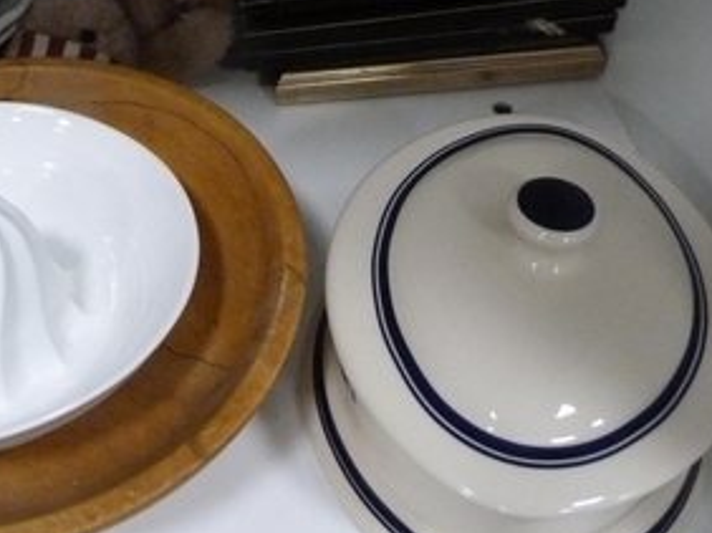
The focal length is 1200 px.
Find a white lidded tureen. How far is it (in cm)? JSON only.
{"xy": [521, 365], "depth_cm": 45.3}
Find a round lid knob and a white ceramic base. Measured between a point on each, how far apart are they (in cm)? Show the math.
Round lid knob: pixel (554, 213), depth ≈ 46.7 cm
White ceramic base: pixel (473, 531), depth ≈ 48.8 cm
Difference across the image ≈ 13.3 cm
Depth difference = 48.8 − 46.7 = 2.1 cm
Straight-line distance = √(difference across the image² + depth difference²) = √(13.3² + 2.1²) = 13.5 cm
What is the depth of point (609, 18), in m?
0.663
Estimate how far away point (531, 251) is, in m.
0.470
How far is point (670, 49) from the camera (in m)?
0.615
